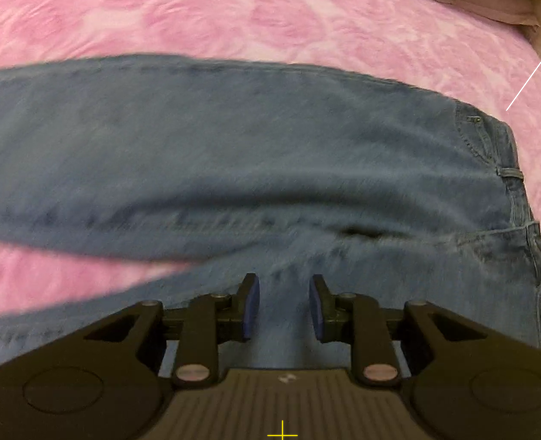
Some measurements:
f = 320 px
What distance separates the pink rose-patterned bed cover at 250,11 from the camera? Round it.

It's about 32 centimetres away.

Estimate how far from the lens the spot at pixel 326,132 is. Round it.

That's 26 centimetres.

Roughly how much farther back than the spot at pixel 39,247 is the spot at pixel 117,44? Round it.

Approximately 8 centimetres.

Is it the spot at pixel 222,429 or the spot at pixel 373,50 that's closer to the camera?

The spot at pixel 222,429 is closest.

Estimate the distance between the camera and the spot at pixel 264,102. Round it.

27 centimetres, roughly.

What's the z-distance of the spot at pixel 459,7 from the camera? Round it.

48 centimetres from the camera.

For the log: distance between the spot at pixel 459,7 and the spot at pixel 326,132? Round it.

Somewhere around 56 centimetres.

